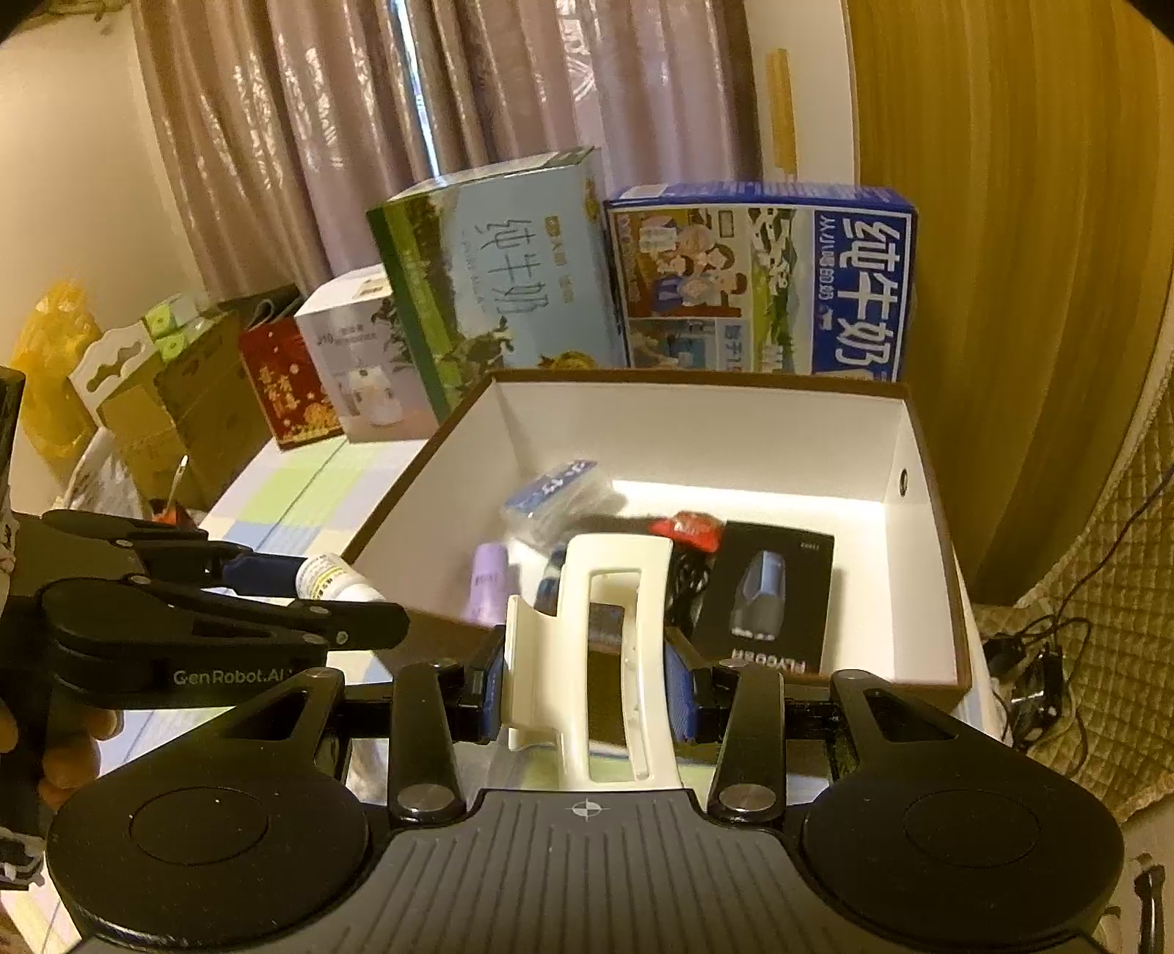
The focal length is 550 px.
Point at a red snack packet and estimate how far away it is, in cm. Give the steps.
Pixel: (690, 528)
Endpoints: (663, 518), (719, 538)
Span in the image = √((719 - 663)² + (538 - 518)²) = 59 px
Physical span ≈ 4.4 cm
Distance = focal length · physical span / span in the image = 550 · 4.4 / 59 = 41.0 cm
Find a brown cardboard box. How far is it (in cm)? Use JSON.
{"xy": [197, 409], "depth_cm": 105.1}
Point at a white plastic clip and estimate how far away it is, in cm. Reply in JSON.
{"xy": [544, 700], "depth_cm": 12.4}
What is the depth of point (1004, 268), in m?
0.44
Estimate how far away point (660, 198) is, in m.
0.43
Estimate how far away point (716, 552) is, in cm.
36.9
